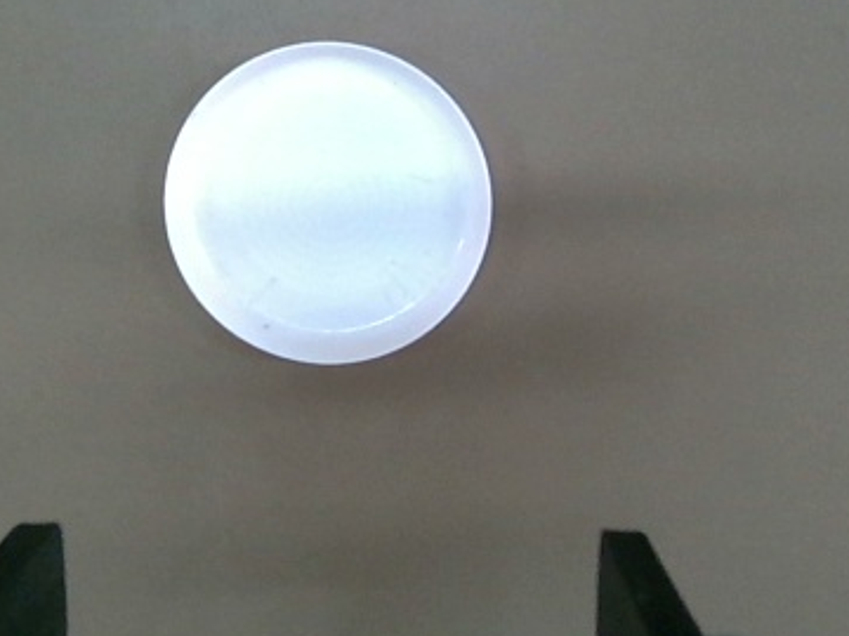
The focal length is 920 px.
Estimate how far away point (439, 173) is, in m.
0.531
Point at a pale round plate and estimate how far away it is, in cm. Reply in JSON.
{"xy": [328, 199], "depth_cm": 53.4}
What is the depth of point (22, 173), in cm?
52.9
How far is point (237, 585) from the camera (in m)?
0.570
